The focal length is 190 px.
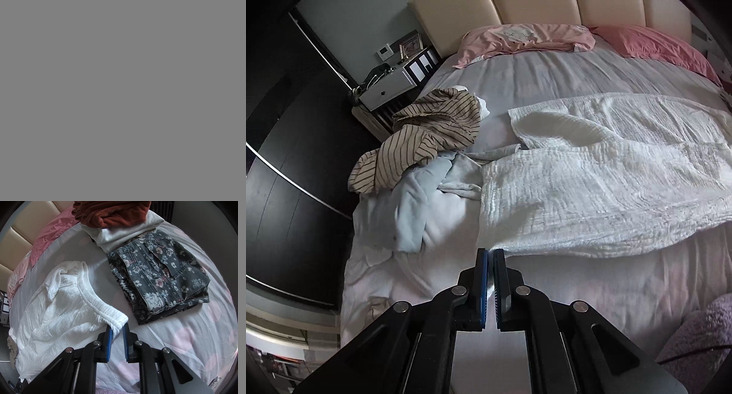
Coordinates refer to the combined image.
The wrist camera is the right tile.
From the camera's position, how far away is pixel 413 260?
257 mm

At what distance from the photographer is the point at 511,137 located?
37.7 centimetres

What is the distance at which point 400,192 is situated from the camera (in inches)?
10.13

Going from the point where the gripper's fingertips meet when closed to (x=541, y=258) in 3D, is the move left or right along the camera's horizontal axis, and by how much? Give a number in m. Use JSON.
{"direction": "right", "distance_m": 0.072}

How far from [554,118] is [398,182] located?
0.307 metres

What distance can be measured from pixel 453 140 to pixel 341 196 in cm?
128.3

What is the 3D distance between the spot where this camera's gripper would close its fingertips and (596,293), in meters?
0.173

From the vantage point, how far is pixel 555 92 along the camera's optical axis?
1.321 ft

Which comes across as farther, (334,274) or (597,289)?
(334,274)

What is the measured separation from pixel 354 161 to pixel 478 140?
50.96 inches

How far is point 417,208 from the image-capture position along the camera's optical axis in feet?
0.799

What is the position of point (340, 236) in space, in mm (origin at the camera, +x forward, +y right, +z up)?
(1067, -1102, -222)

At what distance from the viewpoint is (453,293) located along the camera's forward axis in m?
0.069

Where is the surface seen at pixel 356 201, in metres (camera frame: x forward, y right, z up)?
(1.208, -1.041, 0.037)

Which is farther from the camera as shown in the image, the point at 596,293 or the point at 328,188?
the point at 328,188

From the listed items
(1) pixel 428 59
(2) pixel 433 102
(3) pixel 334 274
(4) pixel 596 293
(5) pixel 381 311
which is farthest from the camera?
(3) pixel 334 274

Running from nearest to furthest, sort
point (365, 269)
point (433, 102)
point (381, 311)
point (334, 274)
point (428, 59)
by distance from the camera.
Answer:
point (381, 311) → point (365, 269) → point (433, 102) → point (428, 59) → point (334, 274)

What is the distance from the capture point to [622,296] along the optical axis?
0.589 feet

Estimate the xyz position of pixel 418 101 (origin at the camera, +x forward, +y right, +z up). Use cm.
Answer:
(40.8, -18.2, 27.2)

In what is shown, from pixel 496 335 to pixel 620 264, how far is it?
198 millimetres

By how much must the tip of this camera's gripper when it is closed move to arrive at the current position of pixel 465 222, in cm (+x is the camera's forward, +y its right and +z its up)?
(12.1, -3.2, 1.3)

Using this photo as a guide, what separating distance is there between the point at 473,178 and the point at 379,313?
1.065 ft

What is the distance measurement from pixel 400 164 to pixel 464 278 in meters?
0.247

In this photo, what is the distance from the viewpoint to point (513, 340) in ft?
0.673

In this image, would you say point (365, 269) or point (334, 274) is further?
point (334, 274)

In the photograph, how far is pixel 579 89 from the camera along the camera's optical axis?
0.380 m

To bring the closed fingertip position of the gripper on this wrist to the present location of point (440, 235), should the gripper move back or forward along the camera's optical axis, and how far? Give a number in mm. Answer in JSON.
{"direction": "forward", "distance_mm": 115}
